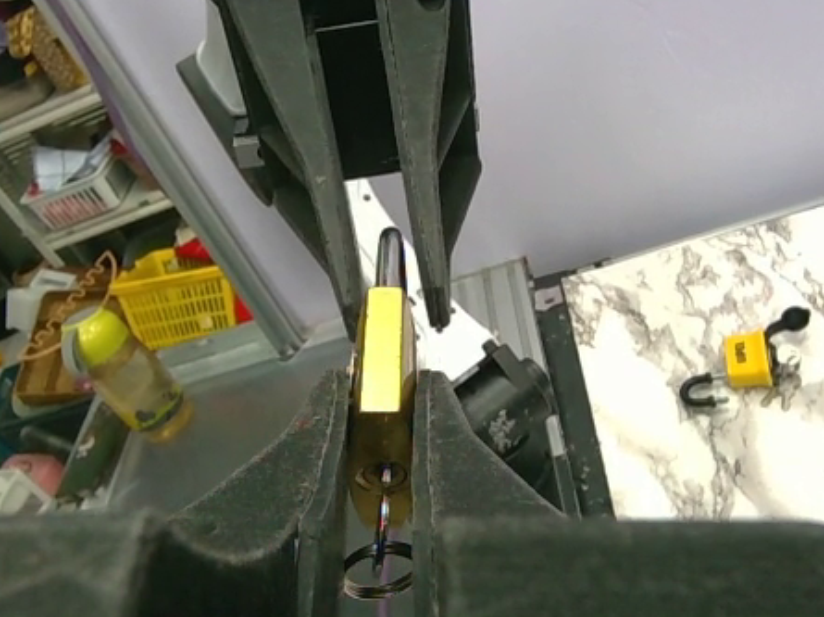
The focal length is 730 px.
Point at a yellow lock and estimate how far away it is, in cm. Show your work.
Pixel: (747, 352)
Opposite edges: (746, 333), (750, 385)
Size in pixels = sqrt((750 - 746)^2 + (385 - 333)^2) = 52 px
Real size ≈ 4.5 cm
Distance from the camera = focal length * real size / size in pixels = 730 * 4.5 / 52 = 63.2 cm
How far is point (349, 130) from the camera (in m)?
0.223
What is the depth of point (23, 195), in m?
2.296
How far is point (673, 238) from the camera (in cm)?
83.1
